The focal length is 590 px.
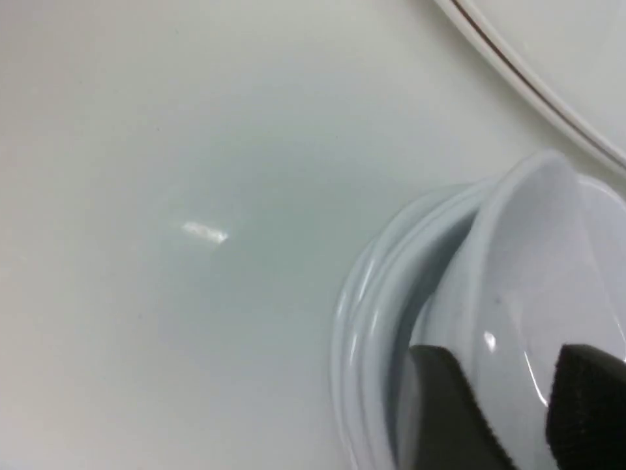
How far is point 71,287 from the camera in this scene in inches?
6.92

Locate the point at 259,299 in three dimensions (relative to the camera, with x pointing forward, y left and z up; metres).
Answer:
(0.204, 0.019, -0.022)

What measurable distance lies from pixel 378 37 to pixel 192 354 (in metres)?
0.143

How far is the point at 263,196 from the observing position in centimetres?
20.9

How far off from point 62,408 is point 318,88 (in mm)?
142

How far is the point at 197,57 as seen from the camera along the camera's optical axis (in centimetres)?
20.3

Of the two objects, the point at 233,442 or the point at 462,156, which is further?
the point at 462,156

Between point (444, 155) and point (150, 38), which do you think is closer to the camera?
point (150, 38)

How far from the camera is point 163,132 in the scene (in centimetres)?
19.4

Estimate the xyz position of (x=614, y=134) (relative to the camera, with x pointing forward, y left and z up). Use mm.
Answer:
(257, -126, 42)

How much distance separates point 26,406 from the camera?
16.7cm

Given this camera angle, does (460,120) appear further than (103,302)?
Yes

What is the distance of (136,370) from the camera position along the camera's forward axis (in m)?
0.182

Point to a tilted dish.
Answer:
(540, 260)

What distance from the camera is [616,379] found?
104mm

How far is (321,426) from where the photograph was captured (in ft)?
0.688

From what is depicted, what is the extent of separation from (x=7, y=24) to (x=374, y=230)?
142 mm

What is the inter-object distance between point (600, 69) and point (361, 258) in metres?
0.136
